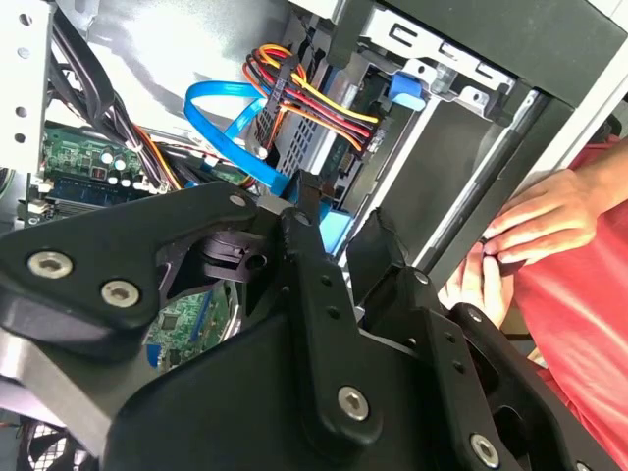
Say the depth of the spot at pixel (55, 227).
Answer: 0.070 m
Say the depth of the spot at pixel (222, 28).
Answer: 0.279 m
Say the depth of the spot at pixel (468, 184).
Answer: 0.209 m
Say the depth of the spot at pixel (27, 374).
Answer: 0.062 m
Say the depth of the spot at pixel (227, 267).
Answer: 0.112 m
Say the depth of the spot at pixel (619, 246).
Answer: 0.551 m
